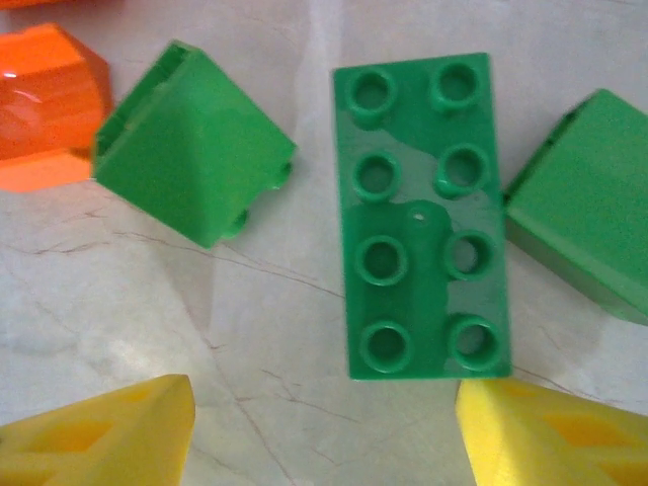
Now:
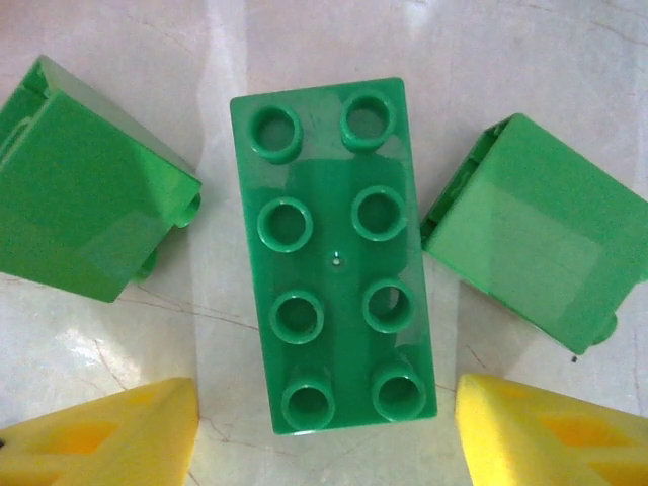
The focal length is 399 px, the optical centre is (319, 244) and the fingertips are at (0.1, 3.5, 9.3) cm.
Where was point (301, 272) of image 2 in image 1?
[387, 221]
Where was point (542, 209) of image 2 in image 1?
[624, 175]
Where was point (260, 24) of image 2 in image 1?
[354, 19]
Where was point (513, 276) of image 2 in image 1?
[594, 241]
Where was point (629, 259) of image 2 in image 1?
out of view
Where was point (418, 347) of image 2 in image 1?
[496, 300]
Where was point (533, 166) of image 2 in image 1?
[616, 135]
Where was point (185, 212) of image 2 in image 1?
[277, 176]
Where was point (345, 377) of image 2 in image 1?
[423, 325]
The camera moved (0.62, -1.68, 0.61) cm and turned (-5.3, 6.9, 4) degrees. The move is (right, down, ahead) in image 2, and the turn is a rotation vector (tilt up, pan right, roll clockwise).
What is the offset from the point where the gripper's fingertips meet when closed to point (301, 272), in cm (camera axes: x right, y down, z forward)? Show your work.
Match in image 1: (387, 221)
Lens distortion: small
With the camera's turn undone = (387, 221) rotated by (5.3, -6.9, -4) degrees = (336, 181)
Shift in y = 181 - 272 = -91 px
Pixels from centre = 181 - 244 = -63 px
Depth = (focal length * move down - pixels from centre * move ahead) / shift = (399 * (-1.68) - (-63) * 0.61) / (-91) = (-670.32 - (-38.43)) / (-91) = -631.89 / (-91) = 6.9 cm
Right of the camera = (x - centre x) * depth / focal length = (301 - 319) * 6.9 / 399 = -0.3 cm
Down from the camera = (y - centre y) * depth / focal length = (272 - 244) * 6.9 / 399 = 0.5 cm
From the fingertips = (right, down, depth) - fingertips = (-0.3, 0.5, 6.9) - (0.1, 3.5, 9.3) = (-0.4, -3.0, -2.4) cm
Between the fingers? no
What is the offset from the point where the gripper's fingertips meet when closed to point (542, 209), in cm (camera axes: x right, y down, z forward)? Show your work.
Match in image 1: (624, 175)
Lens distortion: small
With the camera's turn undone = (624, 175) rotated by (5.3, -6.9, -4) degrees = (553, 125)
Shift in y = 125 - 209 = -84 px
Pixels from centre = 125 - 244 = -119 px
Depth = (focal length * move down - pixels from centre * move ahead) / shift = (399 * (-1.68) - (-119) * 0.61) / (-84) = (-670.32 - (-72.59)) / (-84) = -597.73 / (-84) = 7.1 cm
Right of the camera = (x - centre x) * depth / focal length = (542 - 319) * 7.1 / 399 = 4.0 cm
Down from the camera = (y - centre y) * depth / focal length = (209 - 244) * 7.1 / 399 = -0.6 cm
From the fingertips = (right, down, depth) - fingertips = (4.0, -0.6, 7.1) - (0.1, 3.5, 9.3) = (3.9, -4.1, -2.2) cm
Between the fingers? no
